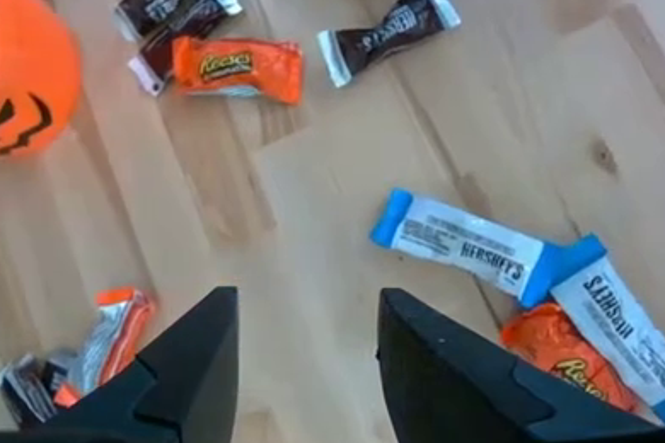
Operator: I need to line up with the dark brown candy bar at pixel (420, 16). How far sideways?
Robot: The left/right displacement of the dark brown candy bar at pixel (420, 16) relative to the tool tip is 7.2 cm right.
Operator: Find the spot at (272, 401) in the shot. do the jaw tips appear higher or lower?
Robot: In the shot, the jaw tips appear higher than the spot at (272, 401).
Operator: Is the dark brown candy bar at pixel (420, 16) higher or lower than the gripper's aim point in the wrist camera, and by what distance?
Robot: In the tool frame, the dark brown candy bar at pixel (420, 16)'s up/down displacement from the approach line is 5.6 cm up.
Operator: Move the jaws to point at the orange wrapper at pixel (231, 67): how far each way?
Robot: To aim the arm at the orange wrapper at pixel (231, 67), jog it 3.2 cm left and 2.8 cm up.
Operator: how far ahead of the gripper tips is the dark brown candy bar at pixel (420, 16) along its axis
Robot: The forward offset of the dark brown candy bar at pixel (420, 16) from the gripper's fingertips along the gripper's axis is 22.5 cm.
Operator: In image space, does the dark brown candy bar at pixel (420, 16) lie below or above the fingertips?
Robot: In the photo, the dark brown candy bar at pixel (420, 16) is above the fingertips.
